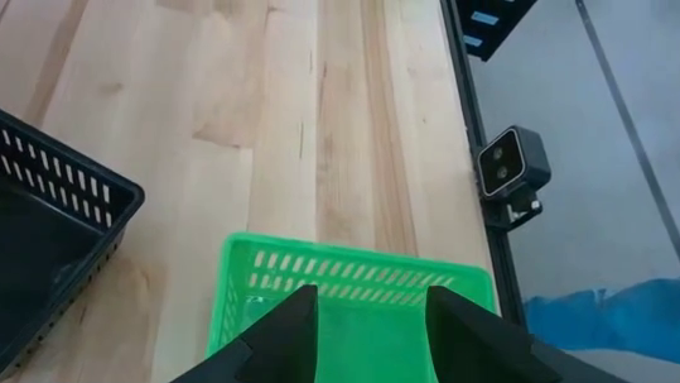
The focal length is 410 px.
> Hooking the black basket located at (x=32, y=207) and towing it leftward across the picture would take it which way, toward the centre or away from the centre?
away from the centre
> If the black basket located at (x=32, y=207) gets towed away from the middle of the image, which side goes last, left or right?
right
